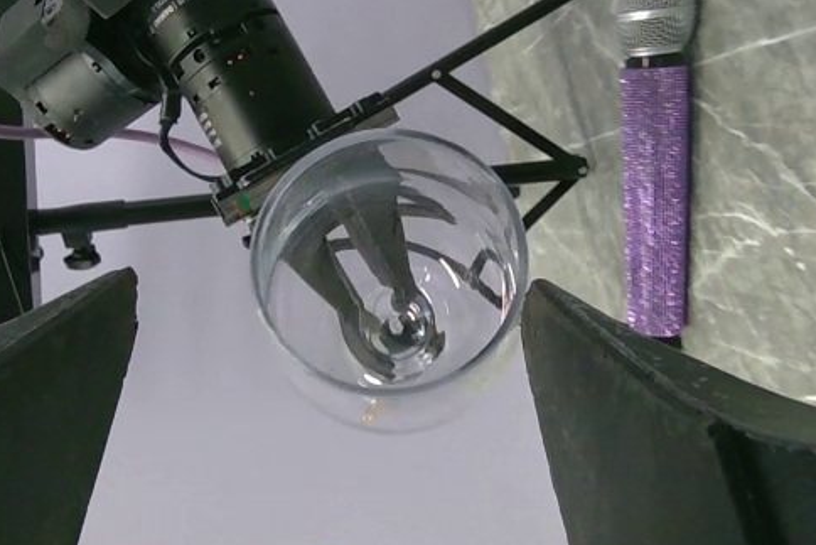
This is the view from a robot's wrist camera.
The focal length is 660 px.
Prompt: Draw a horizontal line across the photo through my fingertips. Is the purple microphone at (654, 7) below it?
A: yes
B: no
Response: B

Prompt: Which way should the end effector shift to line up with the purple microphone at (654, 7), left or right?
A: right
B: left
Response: A

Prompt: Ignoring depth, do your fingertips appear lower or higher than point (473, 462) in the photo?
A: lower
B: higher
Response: B

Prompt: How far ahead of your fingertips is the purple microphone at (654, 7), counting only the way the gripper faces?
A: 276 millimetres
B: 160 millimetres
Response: A

